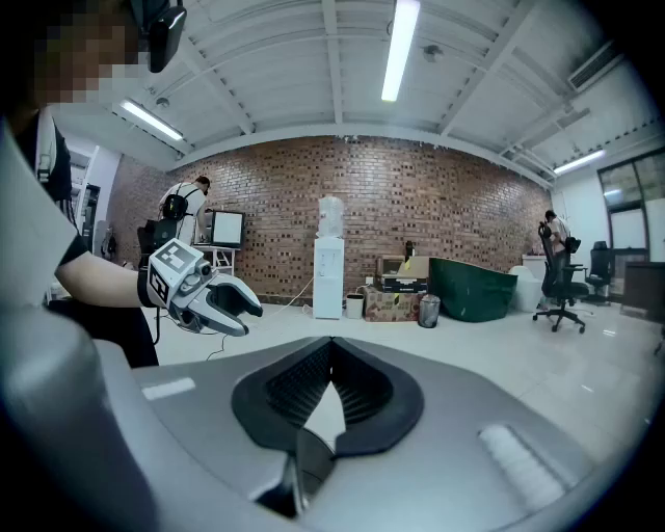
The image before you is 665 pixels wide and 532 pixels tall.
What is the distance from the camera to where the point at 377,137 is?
1870mm

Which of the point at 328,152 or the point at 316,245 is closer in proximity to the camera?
the point at 316,245

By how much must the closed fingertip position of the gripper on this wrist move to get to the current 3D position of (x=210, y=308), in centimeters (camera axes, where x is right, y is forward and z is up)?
(-17.3, 8.5, -1.6)

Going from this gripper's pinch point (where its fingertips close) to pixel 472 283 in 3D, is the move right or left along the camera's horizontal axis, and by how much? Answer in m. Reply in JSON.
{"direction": "right", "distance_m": 1.386}

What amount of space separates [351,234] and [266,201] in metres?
1.247

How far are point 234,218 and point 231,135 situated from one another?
5.108 ft

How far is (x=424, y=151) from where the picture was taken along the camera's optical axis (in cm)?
182.7

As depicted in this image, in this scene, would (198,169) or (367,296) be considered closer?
(367,296)

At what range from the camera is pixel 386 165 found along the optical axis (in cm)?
187.0

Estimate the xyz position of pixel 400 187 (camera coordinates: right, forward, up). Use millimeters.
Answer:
(895, 1864, 973)

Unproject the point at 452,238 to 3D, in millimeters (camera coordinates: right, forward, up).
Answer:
(1629, 1818, 310)

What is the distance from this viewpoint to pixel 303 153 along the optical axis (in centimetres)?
193.3

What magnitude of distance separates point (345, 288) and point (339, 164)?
64.44 inches

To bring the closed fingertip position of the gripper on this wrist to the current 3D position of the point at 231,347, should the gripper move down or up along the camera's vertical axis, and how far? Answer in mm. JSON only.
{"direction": "down", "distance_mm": 551}

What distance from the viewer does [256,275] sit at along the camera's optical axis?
2012mm

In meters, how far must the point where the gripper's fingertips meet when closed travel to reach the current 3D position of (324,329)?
1.335

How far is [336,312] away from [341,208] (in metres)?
1.078

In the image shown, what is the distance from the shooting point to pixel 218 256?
68.73 inches

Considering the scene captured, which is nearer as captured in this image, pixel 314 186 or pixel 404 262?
pixel 404 262

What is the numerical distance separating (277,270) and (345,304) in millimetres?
977

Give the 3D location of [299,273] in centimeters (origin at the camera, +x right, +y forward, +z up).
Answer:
(-42.0, 197.1, -16.0)

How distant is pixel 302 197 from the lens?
1.950m

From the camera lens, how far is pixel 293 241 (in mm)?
1973

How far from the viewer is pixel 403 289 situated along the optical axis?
1518 millimetres

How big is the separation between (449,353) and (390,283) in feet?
2.763
